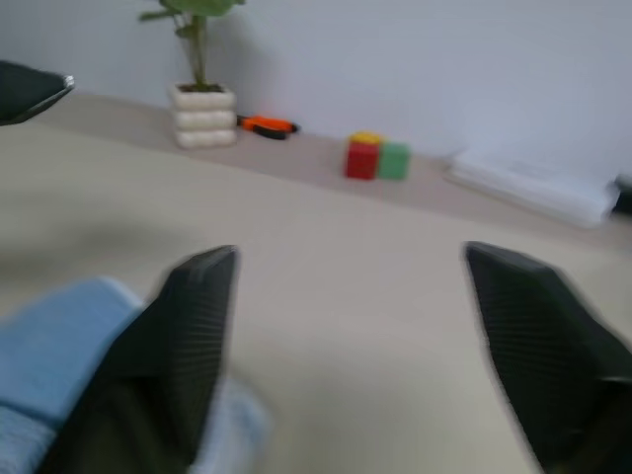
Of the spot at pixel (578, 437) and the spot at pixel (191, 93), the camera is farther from the spot at pixel (191, 93).
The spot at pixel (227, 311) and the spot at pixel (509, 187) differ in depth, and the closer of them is the spot at pixel (227, 311).
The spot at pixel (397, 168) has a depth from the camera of 51.9 centimeters.
